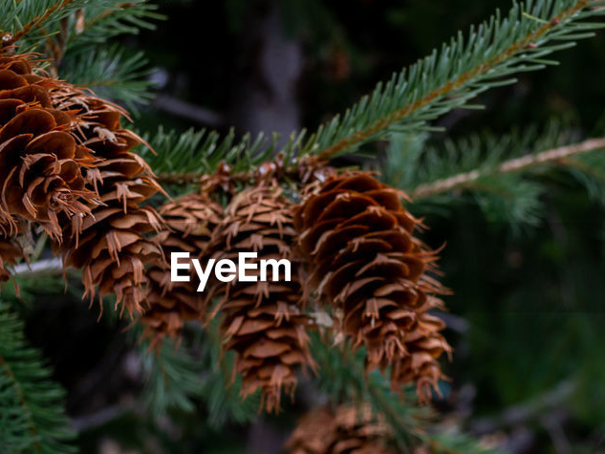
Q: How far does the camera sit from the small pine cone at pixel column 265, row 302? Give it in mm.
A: 315 mm, roughly.
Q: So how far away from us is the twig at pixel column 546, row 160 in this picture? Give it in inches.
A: It's roughly 17.2 in from the lens.
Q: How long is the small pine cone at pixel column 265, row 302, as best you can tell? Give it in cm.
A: around 6.3 cm
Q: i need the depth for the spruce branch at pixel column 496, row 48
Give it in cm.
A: About 34.7 cm.
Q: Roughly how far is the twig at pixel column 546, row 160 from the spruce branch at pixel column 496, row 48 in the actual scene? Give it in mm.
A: About 99 mm.
